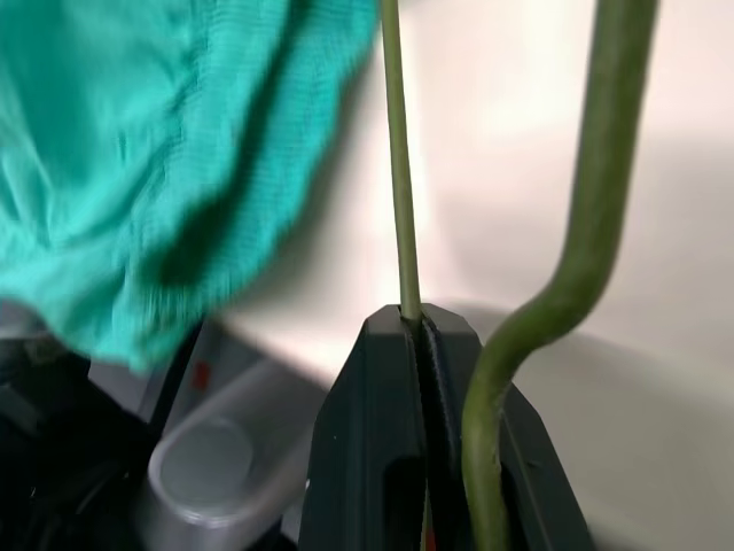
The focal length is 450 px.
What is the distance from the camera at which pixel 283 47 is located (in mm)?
113

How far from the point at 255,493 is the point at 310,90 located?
0.813ft

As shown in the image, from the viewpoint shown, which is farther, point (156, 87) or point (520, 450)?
point (156, 87)

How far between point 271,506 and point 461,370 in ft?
0.859

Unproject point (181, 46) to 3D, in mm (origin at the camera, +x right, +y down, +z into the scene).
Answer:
(-50, -63, 125)

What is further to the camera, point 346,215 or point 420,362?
point 346,215

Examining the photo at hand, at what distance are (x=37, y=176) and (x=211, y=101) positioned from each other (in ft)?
0.260

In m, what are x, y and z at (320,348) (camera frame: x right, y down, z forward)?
(-0.012, 0.021, 0.127)

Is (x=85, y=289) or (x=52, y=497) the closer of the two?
(x=85, y=289)

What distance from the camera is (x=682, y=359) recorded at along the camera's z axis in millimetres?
89

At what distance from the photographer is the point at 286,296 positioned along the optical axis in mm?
128

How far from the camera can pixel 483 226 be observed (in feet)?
0.346

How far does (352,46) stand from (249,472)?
0.837 ft

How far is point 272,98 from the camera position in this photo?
11.5 centimetres

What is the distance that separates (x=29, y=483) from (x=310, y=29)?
0.298m

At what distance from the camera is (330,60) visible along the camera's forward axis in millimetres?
113

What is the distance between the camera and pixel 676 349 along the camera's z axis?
9.0 cm

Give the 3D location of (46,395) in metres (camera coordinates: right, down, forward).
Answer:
(-0.210, 0.081, 0.298)

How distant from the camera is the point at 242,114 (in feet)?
0.373

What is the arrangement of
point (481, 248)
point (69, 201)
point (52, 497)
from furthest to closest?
point (52, 497) > point (69, 201) > point (481, 248)

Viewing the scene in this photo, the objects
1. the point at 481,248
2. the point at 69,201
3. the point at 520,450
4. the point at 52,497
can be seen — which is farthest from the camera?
the point at 52,497

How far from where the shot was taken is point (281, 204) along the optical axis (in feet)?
0.388

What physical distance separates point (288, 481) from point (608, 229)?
297mm
